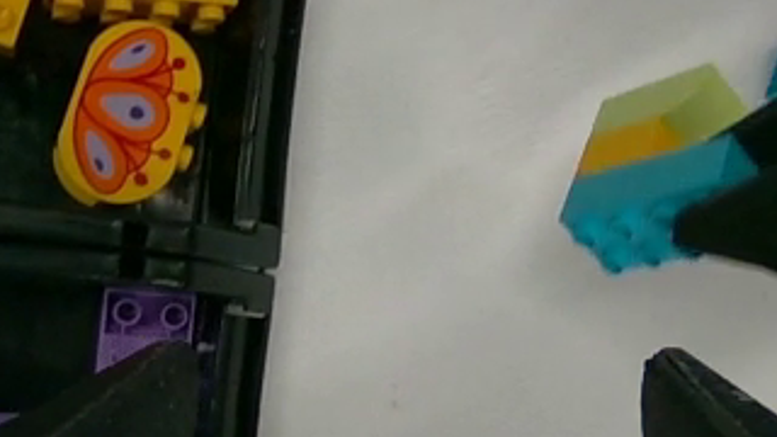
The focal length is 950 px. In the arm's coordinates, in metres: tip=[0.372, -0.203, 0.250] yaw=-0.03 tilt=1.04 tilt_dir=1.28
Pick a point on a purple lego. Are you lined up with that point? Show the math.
Purple lego: pixel (142, 316)
Spot straight below the gripper: (207, 356)
Error right in the picture ~ -0.019 m
Error up in the picture ~ 0.013 m
Picture right, in the arm's axes = (cos(yaw), sin(yaw)) = (cos(-0.03), sin(-0.03)) = (1.000, -0.030)
Picture up, in the arm's axes = (-sin(yaw), cos(yaw)) = (0.030, 1.000)
Move = error right * picture right + error up * picture up = -0.019 * (1.000, -0.030) + 0.013 * (0.030, 1.000) = (-0.019, 0.014) m
New position = tip + move = (0.372, -0.203) + (-0.019, 0.014) = (0.353, -0.189) m
Length of the move = sqrt((-0.019)**2 + 0.014**2) = 0.024 m
Lined up (within 0.02 m)? 0.024 >= 0.02, so no
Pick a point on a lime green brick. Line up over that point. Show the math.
Lime green brick: pixel (695, 103)
Spot straight below the gripper: (207, 356)
Error right in the picture ~ 0.146 m
Error up in the picture ~ 0.085 m
Picture right, in the arm's axes = (cos(yaw), sin(yaw)) = (cos(-0.03), sin(-0.03)) = (1.000, -0.030)
Picture up, in the arm's axes = (-sin(yaw), cos(yaw)) = (0.030, 1.000)
Move = error right * picture right + error up * picture up = 0.146 * (1.000, -0.030) + 0.085 * (0.030, 1.000) = (0.149, 0.081) m
New position = tip + move = (0.372, -0.203) + (0.149, 0.081) = (0.521, -0.122) m
Length of the move = sqrt(0.149**2 + 0.081**2) = 0.170 m
Already lined up (within 0.02 m)? 0.170 >= 0.02, so no
